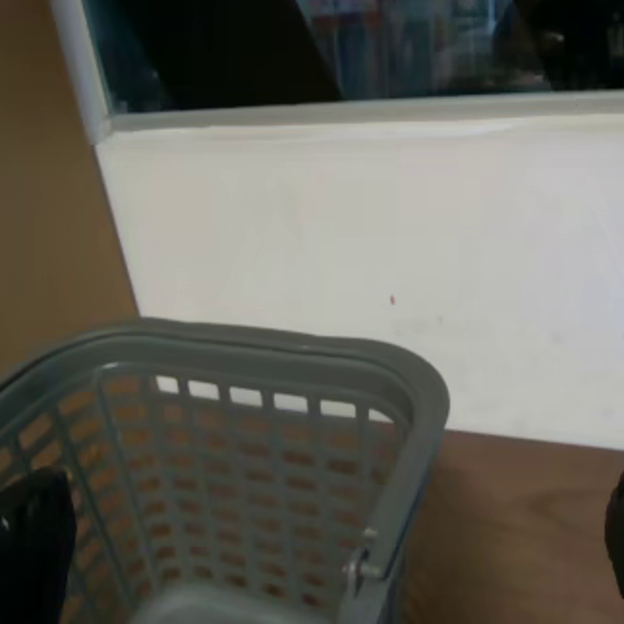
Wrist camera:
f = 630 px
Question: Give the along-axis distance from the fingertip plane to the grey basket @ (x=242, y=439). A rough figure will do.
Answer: I'd say 277 millimetres.

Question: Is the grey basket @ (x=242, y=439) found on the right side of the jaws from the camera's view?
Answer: No.

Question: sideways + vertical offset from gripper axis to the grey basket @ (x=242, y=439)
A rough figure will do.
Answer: Move 68 millimetres to the left and 226 millimetres down.

